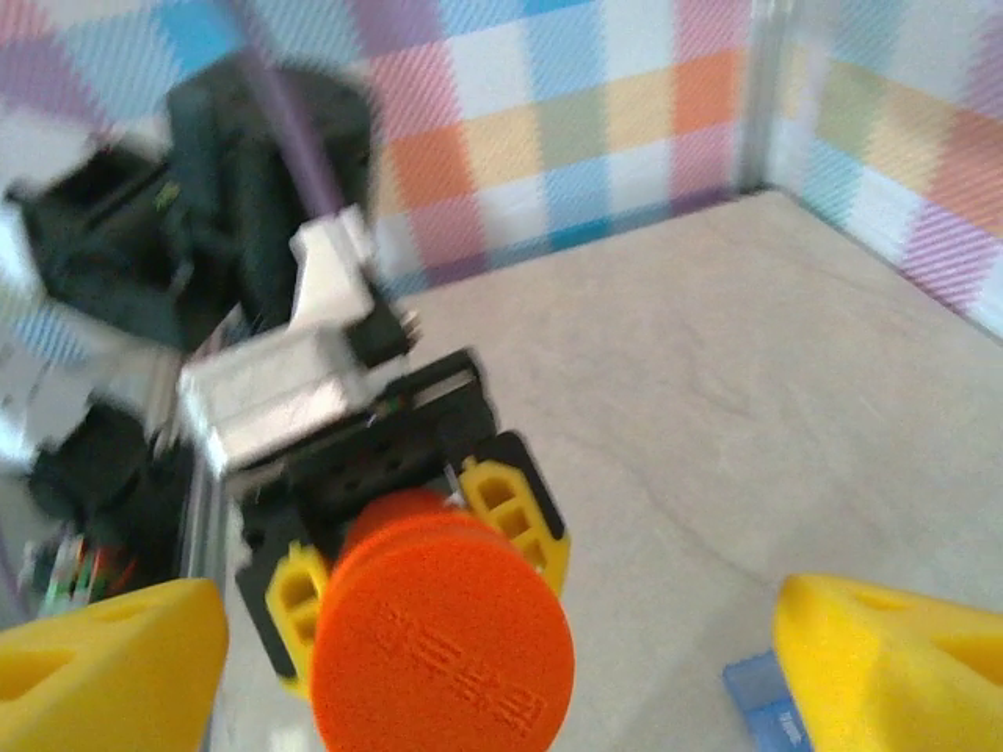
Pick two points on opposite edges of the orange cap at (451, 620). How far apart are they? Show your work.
Actual span ≈ 4.8 cm
Edge pixels: (317, 620), (566, 620)
Apparent span = 566 − 317 = 249 px
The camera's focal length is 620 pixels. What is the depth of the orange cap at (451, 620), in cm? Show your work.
Depth = focal length × actual span ÷ apparent span = 620 × 4.8 ÷ 249 = 12.0 cm
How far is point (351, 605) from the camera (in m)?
0.116
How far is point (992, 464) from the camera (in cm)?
46.3
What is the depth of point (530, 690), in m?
0.118
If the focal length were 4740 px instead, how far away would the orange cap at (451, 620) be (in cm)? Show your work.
Depth = focal length × actual span ÷ apparent span = 4740 × 4.8 ÷ 249 = 91.4 cm
